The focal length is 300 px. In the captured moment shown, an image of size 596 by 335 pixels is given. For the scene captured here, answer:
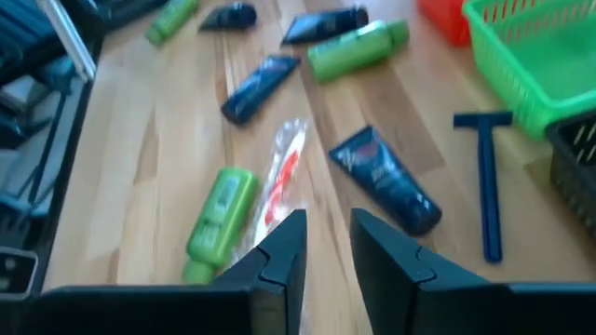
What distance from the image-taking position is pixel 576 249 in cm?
17.5

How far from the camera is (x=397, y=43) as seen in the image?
285mm

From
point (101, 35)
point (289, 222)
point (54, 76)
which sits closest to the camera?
point (289, 222)

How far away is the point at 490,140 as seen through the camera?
21.4 cm

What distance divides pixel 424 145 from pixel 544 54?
0.122m

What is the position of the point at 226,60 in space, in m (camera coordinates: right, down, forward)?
(-0.097, -0.136, 0.379)

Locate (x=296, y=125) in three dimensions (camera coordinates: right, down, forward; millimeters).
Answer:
(-7, -40, 285)

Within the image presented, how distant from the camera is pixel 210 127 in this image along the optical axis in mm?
330

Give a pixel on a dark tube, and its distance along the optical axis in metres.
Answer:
[384,179], 0.213 metres

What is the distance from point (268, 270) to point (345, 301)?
0.160 meters

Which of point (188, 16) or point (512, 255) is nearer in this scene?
point (512, 255)

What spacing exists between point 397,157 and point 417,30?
0.150m

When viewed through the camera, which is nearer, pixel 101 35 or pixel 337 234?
pixel 337 234

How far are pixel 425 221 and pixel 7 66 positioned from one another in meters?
0.748

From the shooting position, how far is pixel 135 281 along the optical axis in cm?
26.6

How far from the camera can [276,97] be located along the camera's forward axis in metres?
0.319

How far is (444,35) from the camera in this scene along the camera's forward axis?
28.4cm

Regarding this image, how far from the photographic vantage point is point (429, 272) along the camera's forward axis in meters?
0.062

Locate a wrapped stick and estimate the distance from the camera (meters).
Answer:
[282, 167], 0.261 meters
